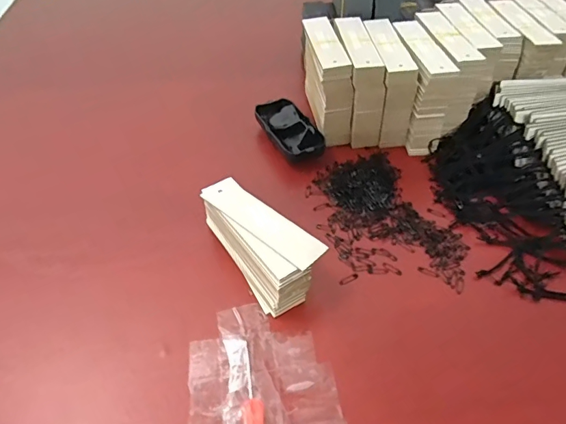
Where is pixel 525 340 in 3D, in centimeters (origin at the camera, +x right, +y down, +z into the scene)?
(20.0, 10.6, 36.5)

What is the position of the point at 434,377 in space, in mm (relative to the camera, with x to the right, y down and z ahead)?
(118, 128, 345)

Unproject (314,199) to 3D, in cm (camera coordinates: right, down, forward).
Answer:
(3.3, -1.4, 47.3)

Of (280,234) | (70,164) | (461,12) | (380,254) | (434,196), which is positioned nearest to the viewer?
(280,234)

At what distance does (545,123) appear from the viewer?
464mm

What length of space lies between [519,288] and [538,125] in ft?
0.601

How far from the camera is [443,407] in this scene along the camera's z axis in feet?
1.084

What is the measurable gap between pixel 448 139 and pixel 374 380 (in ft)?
0.981

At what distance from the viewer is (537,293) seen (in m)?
0.386

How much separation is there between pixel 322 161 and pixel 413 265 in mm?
169

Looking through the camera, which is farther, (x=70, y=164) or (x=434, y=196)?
(x=70, y=164)

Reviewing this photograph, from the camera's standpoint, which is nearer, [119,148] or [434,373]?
[434,373]

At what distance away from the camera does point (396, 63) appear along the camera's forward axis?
1.541 feet

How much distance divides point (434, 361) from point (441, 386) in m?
0.020

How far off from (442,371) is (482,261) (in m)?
0.115

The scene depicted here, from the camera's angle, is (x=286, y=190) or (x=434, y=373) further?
(x=286, y=190)

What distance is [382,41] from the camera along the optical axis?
1.659 ft

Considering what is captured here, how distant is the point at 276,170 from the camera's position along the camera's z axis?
0.510 metres

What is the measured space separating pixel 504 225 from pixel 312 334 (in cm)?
22.7

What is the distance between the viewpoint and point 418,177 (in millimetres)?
496

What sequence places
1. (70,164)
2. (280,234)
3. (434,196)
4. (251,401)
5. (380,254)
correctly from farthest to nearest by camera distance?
1. (70,164)
2. (434,196)
3. (380,254)
4. (280,234)
5. (251,401)

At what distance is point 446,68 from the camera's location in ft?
1.505

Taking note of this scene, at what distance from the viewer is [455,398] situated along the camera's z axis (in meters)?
0.335
